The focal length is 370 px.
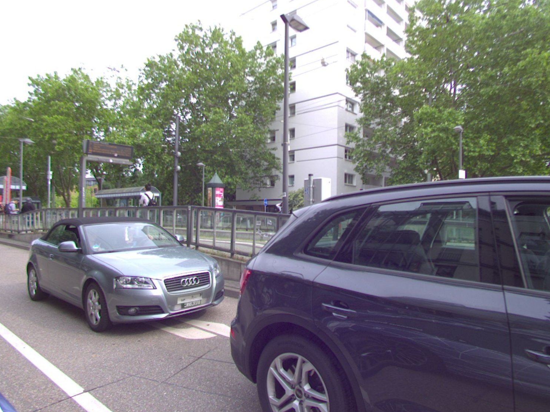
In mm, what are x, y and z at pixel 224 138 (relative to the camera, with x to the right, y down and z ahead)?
(-5002, -6572, 37198)

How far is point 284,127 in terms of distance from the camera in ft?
22.3

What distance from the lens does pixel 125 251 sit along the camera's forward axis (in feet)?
20.9

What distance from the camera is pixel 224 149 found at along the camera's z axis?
3695cm

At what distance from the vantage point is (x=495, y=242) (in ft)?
5.60

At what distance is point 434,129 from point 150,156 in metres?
27.3

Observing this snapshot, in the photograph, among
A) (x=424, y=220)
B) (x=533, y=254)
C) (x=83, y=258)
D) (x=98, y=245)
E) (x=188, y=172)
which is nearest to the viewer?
(x=424, y=220)

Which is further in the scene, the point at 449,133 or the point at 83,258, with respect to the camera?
the point at 449,133

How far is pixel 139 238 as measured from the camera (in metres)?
6.43

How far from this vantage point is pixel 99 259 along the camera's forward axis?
16.1 ft

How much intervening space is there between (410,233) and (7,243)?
62.6 ft

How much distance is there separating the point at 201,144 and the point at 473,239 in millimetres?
38221

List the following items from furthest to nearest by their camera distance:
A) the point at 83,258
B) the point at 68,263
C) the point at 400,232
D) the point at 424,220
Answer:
1. the point at 68,263
2. the point at 83,258
3. the point at 400,232
4. the point at 424,220

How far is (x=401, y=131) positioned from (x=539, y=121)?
37.4ft

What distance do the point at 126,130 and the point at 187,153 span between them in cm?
663

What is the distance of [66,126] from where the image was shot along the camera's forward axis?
1625 inches

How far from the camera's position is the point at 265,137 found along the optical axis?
38729 mm

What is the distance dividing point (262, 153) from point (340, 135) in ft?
30.5

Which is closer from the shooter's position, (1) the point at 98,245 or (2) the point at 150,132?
(1) the point at 98,245

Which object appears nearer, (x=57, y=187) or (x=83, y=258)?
(x=83, y=258)

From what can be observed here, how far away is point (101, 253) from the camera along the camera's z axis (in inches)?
200

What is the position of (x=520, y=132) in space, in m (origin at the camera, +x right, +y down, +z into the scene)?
(17.39, -5.09, 25.88)

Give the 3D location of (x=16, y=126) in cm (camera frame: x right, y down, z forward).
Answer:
(-3463, -1033, 5081)
